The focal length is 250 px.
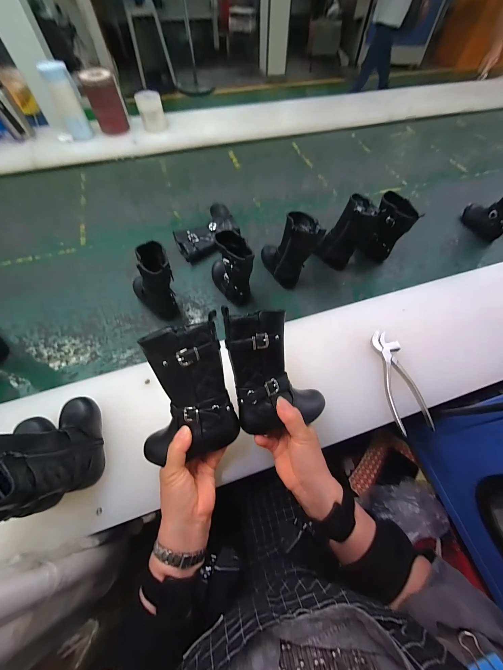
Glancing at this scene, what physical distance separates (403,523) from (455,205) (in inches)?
36.93

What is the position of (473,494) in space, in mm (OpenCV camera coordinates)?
(405, 291, 453)

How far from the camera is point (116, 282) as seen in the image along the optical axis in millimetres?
649

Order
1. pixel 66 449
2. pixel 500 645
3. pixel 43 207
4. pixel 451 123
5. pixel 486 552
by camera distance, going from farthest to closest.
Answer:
pixel 451 123, pixel 43 207, pixel 486 552, pixel 66 449, pixel 500 645

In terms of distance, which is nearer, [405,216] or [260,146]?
[405,216]

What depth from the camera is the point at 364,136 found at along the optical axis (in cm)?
107.6

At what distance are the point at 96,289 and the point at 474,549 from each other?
97.9 centimetres

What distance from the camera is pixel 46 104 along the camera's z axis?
92.2 cm

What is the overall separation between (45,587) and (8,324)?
54.8 cm

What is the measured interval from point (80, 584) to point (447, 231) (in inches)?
45.07

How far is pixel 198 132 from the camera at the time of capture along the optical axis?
38.62 inches

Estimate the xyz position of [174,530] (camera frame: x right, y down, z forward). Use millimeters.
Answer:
(-86, 220, 287)

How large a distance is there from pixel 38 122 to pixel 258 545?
155.9 centimetres

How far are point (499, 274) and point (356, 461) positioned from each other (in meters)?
0.59

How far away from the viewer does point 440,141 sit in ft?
3.61

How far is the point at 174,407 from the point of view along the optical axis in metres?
0.33

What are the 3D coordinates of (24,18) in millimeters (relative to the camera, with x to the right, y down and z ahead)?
(-701, -980, 780)

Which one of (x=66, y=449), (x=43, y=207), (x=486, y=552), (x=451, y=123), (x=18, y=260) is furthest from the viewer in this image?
(x=451, y=123)

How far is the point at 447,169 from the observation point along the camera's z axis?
97.6 centimetres

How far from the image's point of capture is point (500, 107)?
131.1cm

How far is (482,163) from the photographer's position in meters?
0.97

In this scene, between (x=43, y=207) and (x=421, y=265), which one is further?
(x=43, y=207)
